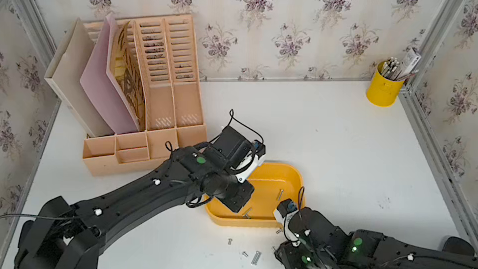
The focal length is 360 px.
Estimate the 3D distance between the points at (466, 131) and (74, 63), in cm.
106.3
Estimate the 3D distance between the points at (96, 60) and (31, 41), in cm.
35.3
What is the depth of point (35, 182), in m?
0.99
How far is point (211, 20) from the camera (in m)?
1.11
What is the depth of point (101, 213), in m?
0.47
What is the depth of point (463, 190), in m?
1.03
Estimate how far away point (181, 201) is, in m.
0.57
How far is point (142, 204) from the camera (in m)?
0.50
